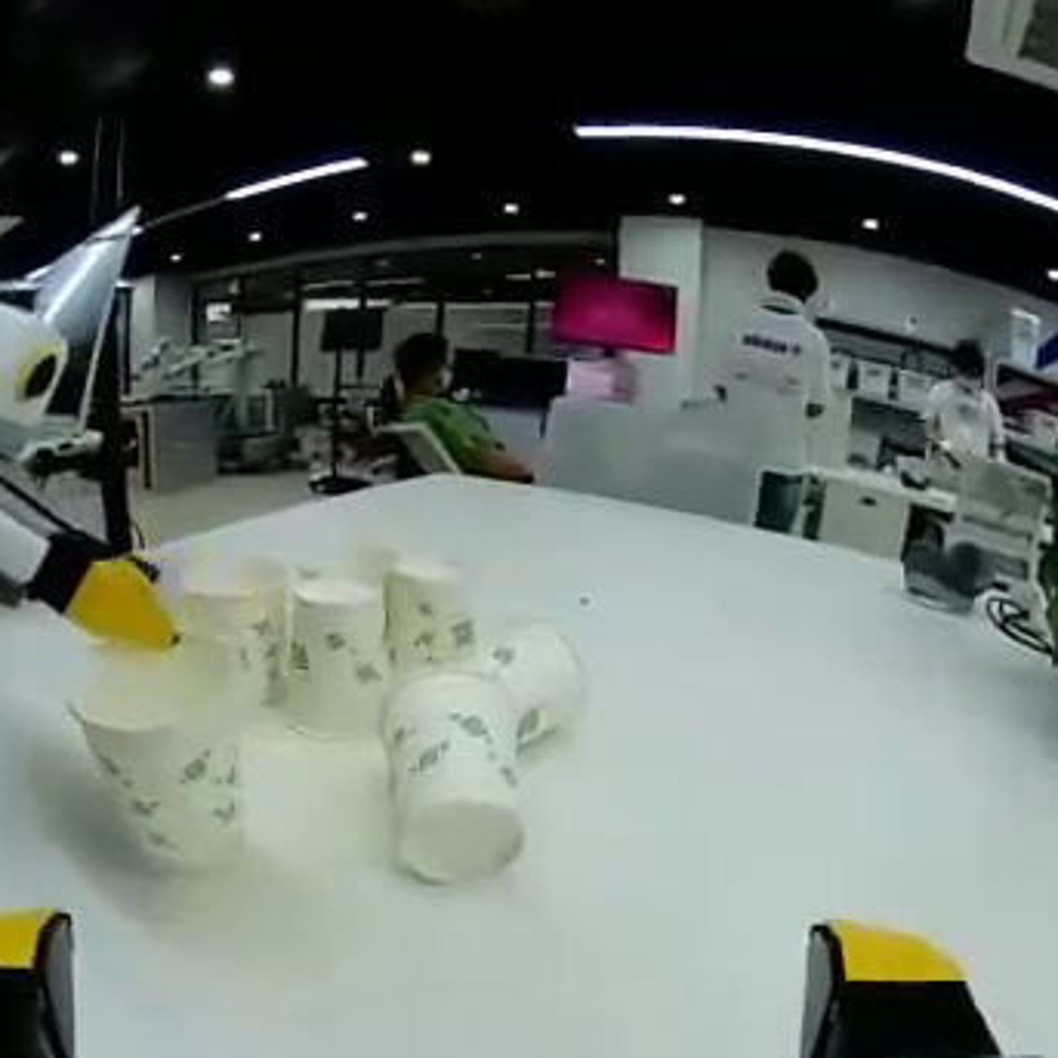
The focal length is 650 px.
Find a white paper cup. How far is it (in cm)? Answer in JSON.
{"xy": [340, 667], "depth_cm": 37.6}
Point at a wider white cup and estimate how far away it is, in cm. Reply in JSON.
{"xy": [427, 615], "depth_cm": 41.6}
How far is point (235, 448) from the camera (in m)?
5.115
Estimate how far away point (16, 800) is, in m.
0.297
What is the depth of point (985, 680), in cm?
49.4
